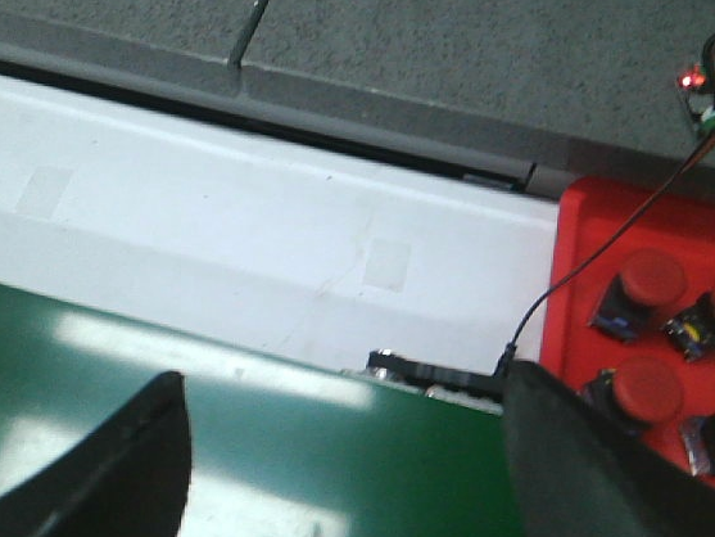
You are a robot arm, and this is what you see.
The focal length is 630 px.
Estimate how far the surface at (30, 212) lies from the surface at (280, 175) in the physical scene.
Approximately 7.7 inches.
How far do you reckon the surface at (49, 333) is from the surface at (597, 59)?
Roughly 15.6 inches in a straight line.
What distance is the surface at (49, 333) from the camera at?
14.7 inches.
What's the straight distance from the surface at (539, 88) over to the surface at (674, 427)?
About 9.4 inches apart.
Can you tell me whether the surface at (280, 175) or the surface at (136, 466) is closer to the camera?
The surface at (136, 466) is in front.
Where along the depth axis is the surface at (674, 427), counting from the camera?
Estimated at 16.6 inches.
